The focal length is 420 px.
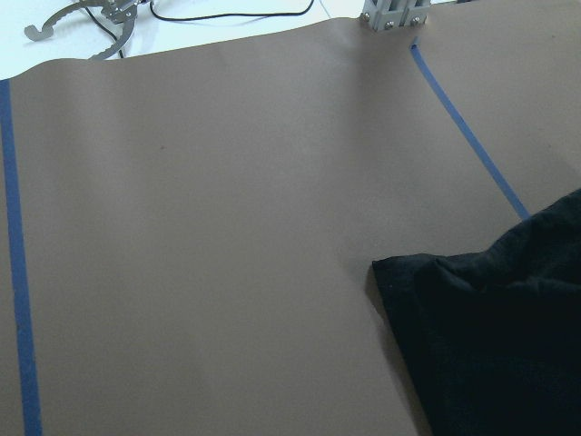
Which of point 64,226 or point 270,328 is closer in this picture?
point 270,328

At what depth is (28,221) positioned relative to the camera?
32.2 cm

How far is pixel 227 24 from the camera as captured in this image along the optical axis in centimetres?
60.8

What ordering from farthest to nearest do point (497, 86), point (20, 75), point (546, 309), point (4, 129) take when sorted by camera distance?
point (497, 86)
point (20, 75)
point (4, 129)
point (546, 309)

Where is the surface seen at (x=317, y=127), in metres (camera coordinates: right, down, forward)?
(0.024, -0.086, 0.393)

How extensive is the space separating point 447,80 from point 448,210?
159 millimetres

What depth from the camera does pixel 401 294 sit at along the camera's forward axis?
1.038ft

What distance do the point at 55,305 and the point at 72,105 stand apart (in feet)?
0.606

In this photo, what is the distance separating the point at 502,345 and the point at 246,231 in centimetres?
20.4

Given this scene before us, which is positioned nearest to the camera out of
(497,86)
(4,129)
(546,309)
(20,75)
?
(546,309)

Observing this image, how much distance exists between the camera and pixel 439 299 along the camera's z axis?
1.038ft

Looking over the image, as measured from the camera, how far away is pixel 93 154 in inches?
14.00

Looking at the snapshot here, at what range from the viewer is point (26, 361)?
27.6 centimetres

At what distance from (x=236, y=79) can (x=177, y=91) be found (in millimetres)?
58

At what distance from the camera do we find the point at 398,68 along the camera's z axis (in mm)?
440

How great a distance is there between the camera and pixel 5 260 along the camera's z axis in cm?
30.6

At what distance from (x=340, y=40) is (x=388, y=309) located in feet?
0.962

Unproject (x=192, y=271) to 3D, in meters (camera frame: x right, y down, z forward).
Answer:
(-0.074, 0.038, 0.315)

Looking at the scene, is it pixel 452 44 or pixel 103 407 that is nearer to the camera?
pixel 103 407

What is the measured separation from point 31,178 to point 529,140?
1.476 feet

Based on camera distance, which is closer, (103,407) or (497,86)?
(103,407)

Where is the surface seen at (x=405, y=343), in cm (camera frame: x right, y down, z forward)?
(8.2, 8.8, 30.1)

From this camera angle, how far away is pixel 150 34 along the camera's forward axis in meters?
0.580
